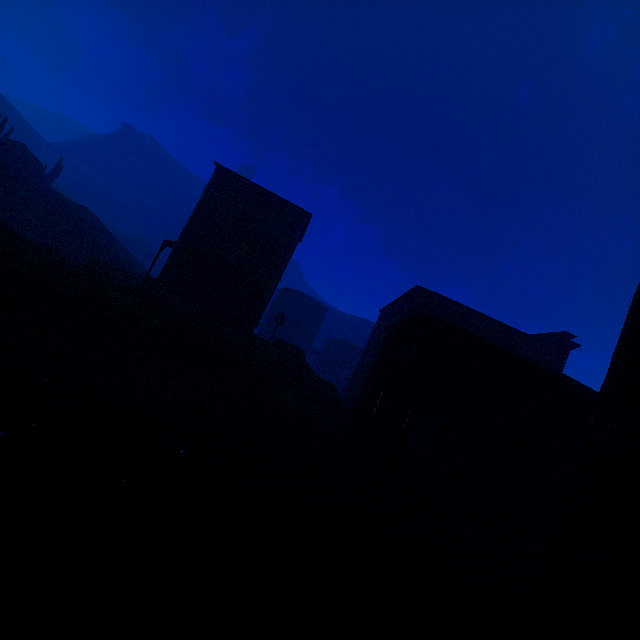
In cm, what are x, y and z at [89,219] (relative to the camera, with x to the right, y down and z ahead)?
(-2645, -1153, 3672)

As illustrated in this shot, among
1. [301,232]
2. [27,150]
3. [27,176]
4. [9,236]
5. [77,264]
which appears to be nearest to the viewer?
[9,236]

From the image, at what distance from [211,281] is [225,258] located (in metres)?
2.11

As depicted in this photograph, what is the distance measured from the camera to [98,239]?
35.0m

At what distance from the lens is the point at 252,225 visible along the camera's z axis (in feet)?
83.7

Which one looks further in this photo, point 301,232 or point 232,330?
point 301,232

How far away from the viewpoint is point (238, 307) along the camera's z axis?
25.1 metres

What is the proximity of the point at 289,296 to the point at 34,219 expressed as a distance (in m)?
32.4

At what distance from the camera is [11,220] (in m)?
26.8

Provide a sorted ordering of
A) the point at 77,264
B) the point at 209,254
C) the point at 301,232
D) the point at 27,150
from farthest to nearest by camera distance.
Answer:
the point at 27,150
the point at 301,232
the point at 209,254
the point at 77,264

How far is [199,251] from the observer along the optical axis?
24.8 meters

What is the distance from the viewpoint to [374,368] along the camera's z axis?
70.8 feet

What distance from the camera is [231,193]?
25.3 m

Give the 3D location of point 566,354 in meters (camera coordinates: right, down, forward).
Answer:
(18.07, 2.53, 23.45)

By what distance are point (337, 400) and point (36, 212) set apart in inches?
1289

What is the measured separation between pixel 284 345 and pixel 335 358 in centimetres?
3250

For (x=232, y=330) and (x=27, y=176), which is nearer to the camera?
(x=232, y=330)

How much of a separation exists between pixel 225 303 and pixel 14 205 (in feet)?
70.8

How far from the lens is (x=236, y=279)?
76.0 feet

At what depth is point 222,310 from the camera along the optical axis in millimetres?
23031

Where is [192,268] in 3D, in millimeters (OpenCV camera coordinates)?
(-9818, -3966, 24641)

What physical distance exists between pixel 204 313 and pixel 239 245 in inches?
245

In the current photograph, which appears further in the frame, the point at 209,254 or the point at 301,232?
the point at 301,232
